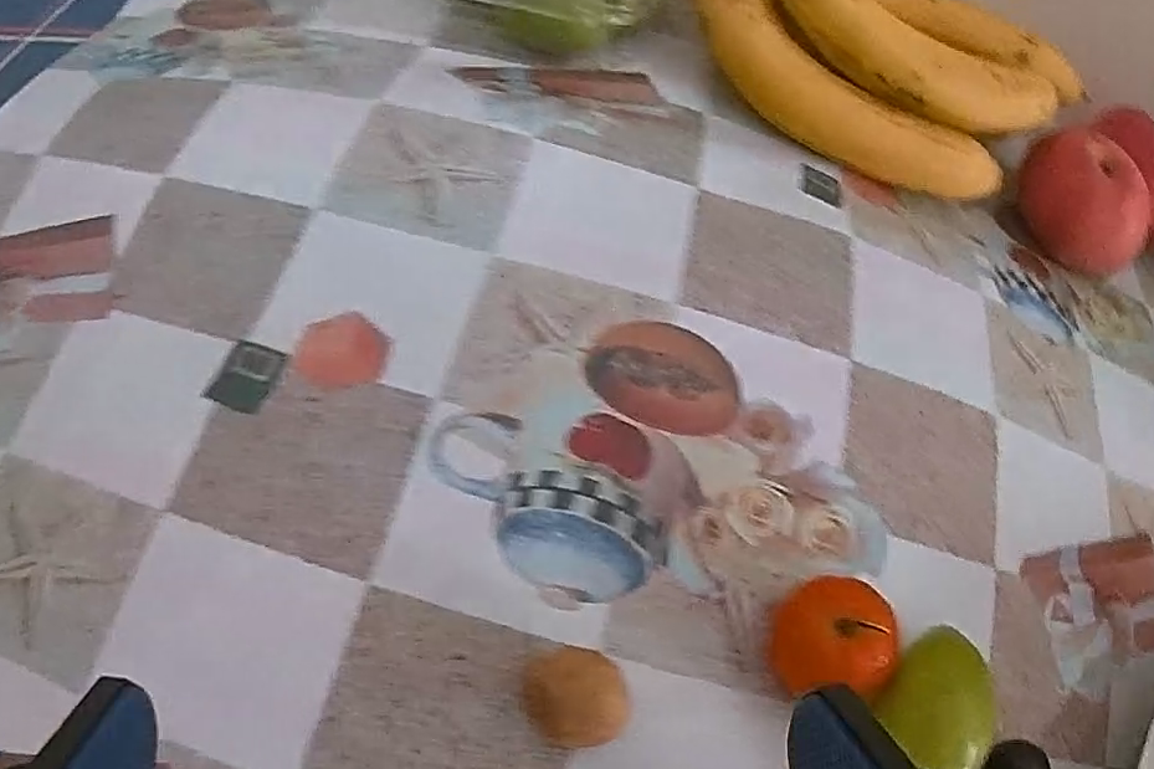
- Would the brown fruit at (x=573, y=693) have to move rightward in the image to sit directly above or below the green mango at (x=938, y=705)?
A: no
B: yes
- B
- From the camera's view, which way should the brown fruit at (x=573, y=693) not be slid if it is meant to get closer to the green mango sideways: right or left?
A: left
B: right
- A
